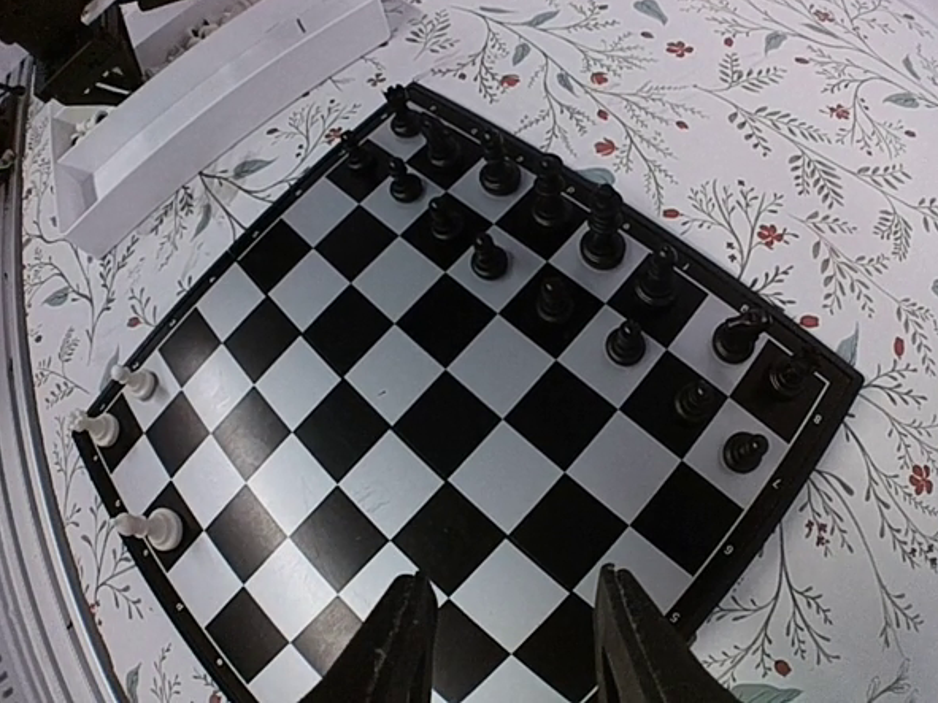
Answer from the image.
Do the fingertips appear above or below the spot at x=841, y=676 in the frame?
above

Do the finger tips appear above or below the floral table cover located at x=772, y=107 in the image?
below

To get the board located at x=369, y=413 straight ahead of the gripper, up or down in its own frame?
down

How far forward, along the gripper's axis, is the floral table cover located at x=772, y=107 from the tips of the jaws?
9.3in

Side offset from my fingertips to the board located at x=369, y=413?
left 2.2in

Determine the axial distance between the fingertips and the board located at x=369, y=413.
4.5in

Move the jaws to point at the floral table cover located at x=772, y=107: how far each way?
right 6.2in / up 3.3in

